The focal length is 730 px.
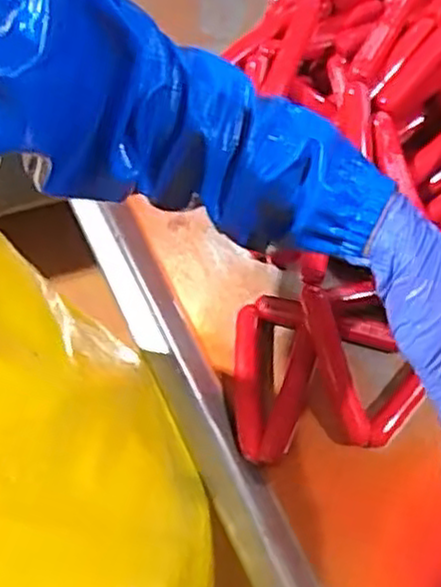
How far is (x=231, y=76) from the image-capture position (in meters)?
0.455

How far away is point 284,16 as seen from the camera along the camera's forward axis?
75.4 centimetres

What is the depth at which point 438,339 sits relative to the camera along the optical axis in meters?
0.446

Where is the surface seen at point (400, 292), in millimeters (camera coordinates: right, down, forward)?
(114, -1, 452)

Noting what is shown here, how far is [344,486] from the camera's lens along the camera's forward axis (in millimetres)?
626

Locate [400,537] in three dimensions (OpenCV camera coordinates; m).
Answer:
(0.153, 0.207, 0.603)

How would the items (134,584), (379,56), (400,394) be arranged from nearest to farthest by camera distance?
1. (134,584)
2. (400,394)
3. (379,56)

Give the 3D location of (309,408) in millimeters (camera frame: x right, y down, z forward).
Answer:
(80, 102, 644)

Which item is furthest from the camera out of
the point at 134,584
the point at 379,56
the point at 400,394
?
the point at 379,56

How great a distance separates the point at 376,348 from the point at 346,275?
0.076 m

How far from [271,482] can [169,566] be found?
163mm

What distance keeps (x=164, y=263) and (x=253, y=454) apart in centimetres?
20.6

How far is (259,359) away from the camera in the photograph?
2.151ft

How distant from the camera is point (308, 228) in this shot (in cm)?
45.0

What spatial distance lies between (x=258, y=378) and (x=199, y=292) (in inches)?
4.29

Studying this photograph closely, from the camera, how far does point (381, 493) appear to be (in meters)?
0.619

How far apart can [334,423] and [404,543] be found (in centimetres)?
11.6

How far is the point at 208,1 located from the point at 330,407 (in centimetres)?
51.8

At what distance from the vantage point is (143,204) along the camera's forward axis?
2.409ft

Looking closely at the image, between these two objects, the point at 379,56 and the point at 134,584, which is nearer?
the point at 134,584

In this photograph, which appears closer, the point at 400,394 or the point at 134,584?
the point at 134,584

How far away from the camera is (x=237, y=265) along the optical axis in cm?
70.7
